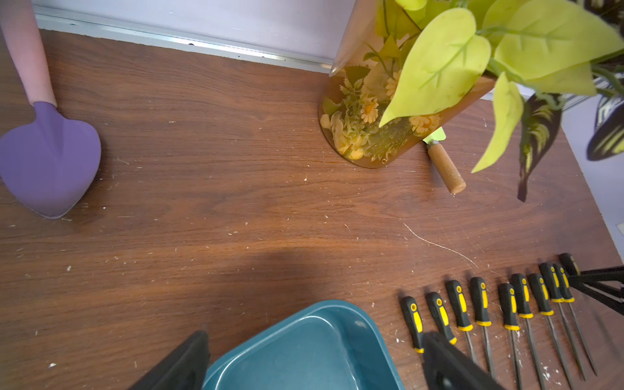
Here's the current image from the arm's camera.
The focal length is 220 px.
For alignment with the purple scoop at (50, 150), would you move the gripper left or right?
Left.

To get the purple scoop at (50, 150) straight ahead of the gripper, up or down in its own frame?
It's up.

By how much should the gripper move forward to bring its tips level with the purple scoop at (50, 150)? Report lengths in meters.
It's 0.15 m.

